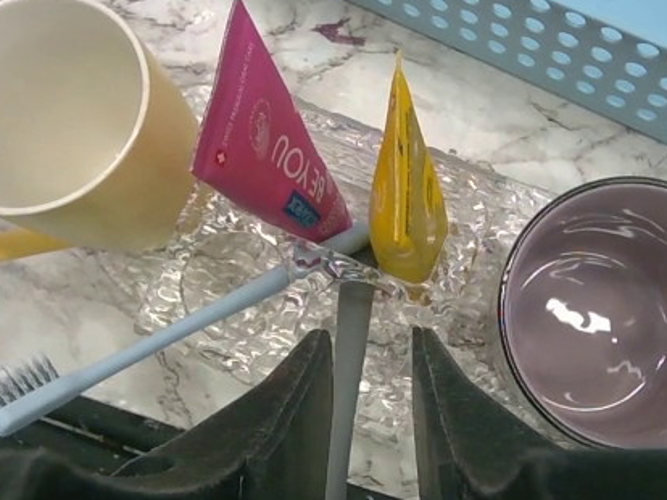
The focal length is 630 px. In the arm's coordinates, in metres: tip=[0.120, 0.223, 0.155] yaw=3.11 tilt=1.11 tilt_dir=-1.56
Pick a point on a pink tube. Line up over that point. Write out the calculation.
Pink tube: pixel (256, 155)
Where the gripper would land: (411, 381)
Offset right in the image ≈ -0.033 m
Offset up in the image ≈ 0.053 m
Image right, in the arm's axes = (cos(yaw), sin(yaw)) = (cos(3.11), sin(3.11)) = (-1.000, 0.032)
Image up, in the arm's axes = (-sin(yaw), cos(yaw)) = (-0.032, -1.000)
Move = offset right × image right + offset up × image up = -0.033 × (-1.000, 0.032) + 0.053 × (-0.032, -1.000) = (0.031, -0.054) m
New position = tip + move = (0.120, 0.223) + (0.031, -0.054) = (0.151, 0.169) m
Length of the move = √(0.031² + (-0.054)²) = 0.062 m
Already lined up (within 0.02 m)? 0.062 ≥ 0.02, so no
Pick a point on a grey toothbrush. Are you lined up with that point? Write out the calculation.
Grey toothbrush: pixel (21, 395)
Where the gripper would land: (411, 381)
Offset right in the image ≈ -0.098 m
Offset up in the image ≈ -0.010 m
Image right, in the arm's axes = (cos(yaw), sin(yaw)) = (cos(3.11), sin(3.11)) = (-1.000, 0.032)
Image up, in the arm's axes = (-sin(yaw), cos(yaw)) = (-0.032, -1.000)
Move = offset right × image right + offset up × image up = -0.098 × (-1.000, 0.032) + (-0.010) × (-0.032, -1.000) = (0.098, 0.007) m
New position = tip + move = (0.120, 0.223) + (0.098, 0.007) = (0.218, 0.230) m
Length of the move = √(0.098² + 0.007²) = 0.098 m
Lined up (within 0.02 m)? 0.098 ≥ 0.02, so no
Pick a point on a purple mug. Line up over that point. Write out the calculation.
Purple mug: pixel (640, 308)
Where the gripper would land: (411, 381)
Offset right in the image ≈ 0.102 m
Offset up in the image ≈ 0.029 m
Image right, in the arm's axes = (cos(yaw), sin(yaw)) = (cos(3.11), sin(3.11)) = (-1.000, 0.032)
Image up, in the arm's axes = (-sin(yaw), cos(yaw)) = (-0.032, -1.000)
Move = offset right × image right + offset up × image up = 0.102 × (-1.000, 0.032) + 0.029 × (-0.032, -1.000) = (-0.103, -0.026) m
New position = tip + move = (0.120, 0.223) + (-0.103, -0.026) = (0.017, 0.197) m
Length of the move = √((-0.103)² + (-0.026)²) = 0.106 m
Already lined up (within 0.02 m)? 0.106 ≥ 0.02, so no
